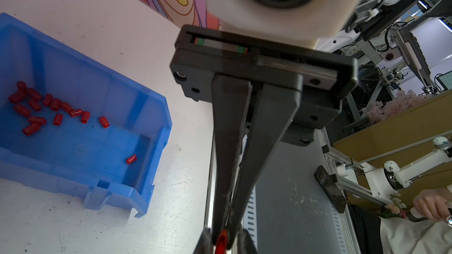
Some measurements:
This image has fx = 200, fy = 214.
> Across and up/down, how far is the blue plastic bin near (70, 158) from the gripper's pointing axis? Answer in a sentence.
It's 9.2 inches to the left and 3.3 inches down.
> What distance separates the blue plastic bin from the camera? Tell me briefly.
11.7 inches.
